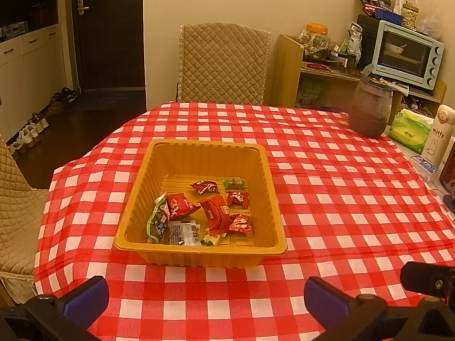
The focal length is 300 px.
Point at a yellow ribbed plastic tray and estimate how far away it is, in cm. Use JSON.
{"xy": [173, 164], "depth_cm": 56.9}
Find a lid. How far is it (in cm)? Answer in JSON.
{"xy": [318, 28], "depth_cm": 125.5}
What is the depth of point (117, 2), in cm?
252.3
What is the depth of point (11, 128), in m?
2.045
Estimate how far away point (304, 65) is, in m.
1.216
